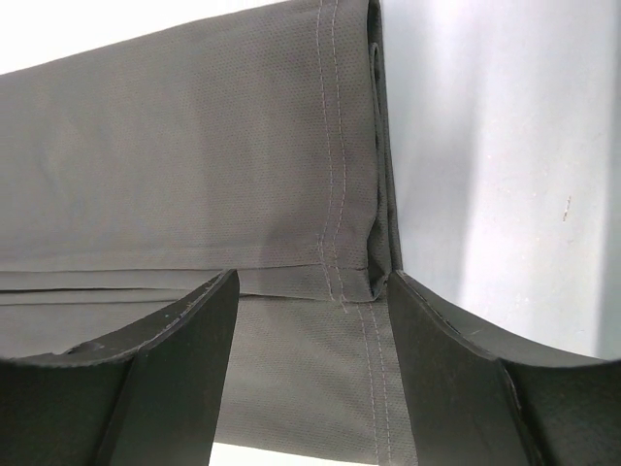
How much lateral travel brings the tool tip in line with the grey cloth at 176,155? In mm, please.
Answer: Looks like 67 millimeters left.
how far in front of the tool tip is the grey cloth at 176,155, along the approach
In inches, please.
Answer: 2.6 inches along the approach axis.
